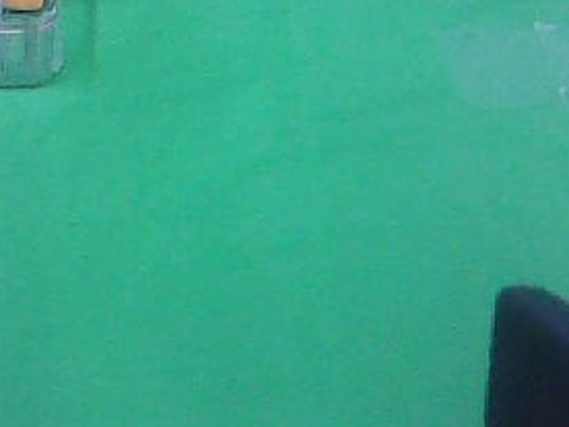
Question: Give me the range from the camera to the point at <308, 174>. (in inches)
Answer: ~17.0 inches.

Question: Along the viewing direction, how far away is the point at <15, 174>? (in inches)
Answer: ~16.2 inches.

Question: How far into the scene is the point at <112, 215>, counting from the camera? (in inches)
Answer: ~16.0 inches.

